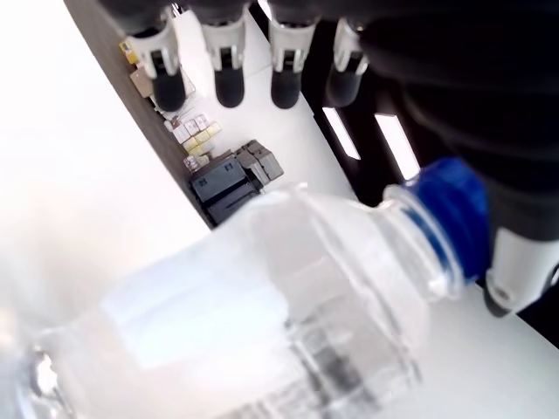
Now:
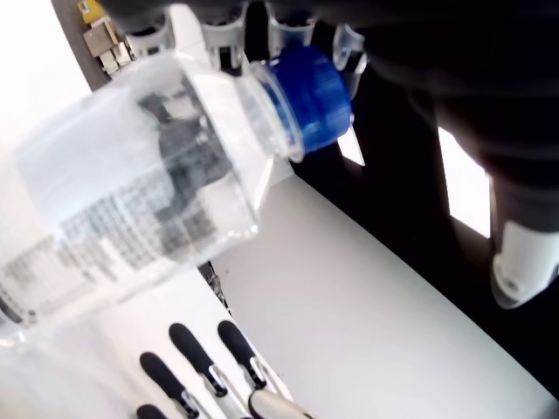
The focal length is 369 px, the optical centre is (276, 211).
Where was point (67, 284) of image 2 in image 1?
out of view
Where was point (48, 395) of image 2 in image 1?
out of view
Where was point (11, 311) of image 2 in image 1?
out of view
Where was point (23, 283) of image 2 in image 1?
out of view
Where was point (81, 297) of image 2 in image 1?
out of view
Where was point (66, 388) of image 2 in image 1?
out of view
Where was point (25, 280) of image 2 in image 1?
out of view
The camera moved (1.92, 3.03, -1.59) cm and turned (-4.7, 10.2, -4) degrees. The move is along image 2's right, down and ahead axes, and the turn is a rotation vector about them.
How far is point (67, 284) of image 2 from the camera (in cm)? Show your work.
Match in image 1: out of view, so can't triangulate
Depth ≈ 7.4 cm
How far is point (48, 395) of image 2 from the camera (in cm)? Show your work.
Match in image 1: out of view, so can't triangulate
Depth ≈ 9.8 cm
